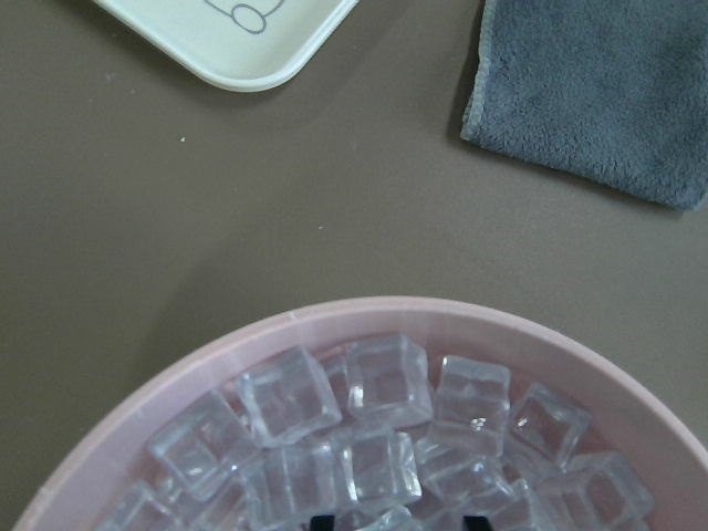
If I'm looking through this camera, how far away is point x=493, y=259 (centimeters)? 24.0 centimeters from the camera.
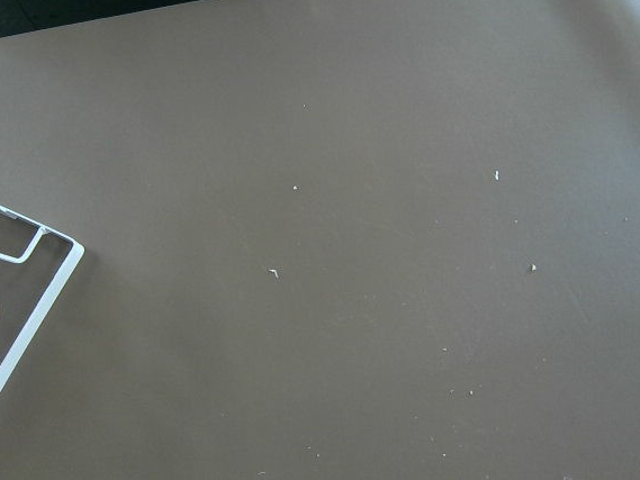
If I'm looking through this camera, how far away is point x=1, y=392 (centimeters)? 32.7 centimeters from the camera.
